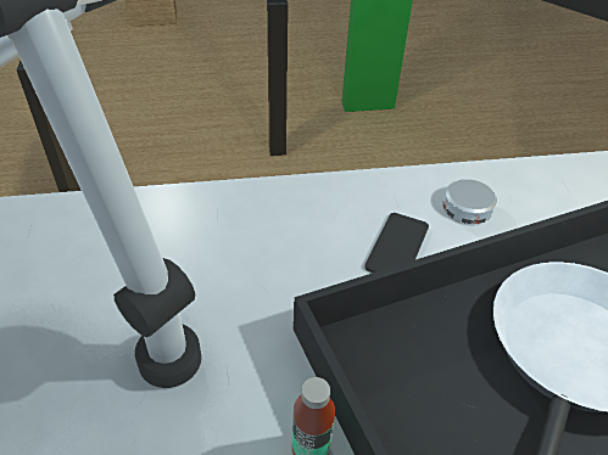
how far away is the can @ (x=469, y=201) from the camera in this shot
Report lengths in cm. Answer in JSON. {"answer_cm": 99.7}
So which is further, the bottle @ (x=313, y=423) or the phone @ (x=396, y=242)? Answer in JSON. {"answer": "phone"}
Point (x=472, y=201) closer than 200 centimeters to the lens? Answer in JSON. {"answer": true}
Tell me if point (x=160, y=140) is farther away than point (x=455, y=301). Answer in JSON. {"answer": true}
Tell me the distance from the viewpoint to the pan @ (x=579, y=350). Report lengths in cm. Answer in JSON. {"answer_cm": 82.8}
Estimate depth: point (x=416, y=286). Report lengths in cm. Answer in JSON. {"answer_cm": 87.3}
